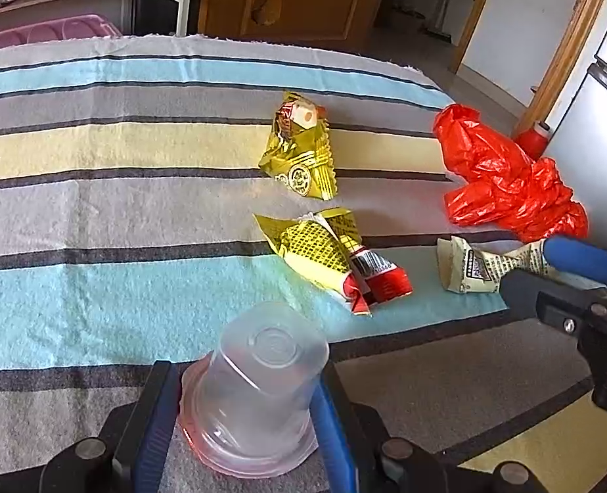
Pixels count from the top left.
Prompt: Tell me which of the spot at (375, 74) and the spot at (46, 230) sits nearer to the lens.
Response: spot at (46, 230)

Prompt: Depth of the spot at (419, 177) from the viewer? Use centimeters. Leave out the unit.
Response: 24.5

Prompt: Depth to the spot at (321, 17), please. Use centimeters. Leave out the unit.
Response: 128.8

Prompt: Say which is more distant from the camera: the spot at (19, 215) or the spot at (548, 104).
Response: spot at (548, 104)

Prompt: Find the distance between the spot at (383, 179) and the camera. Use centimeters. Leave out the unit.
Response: 23.1

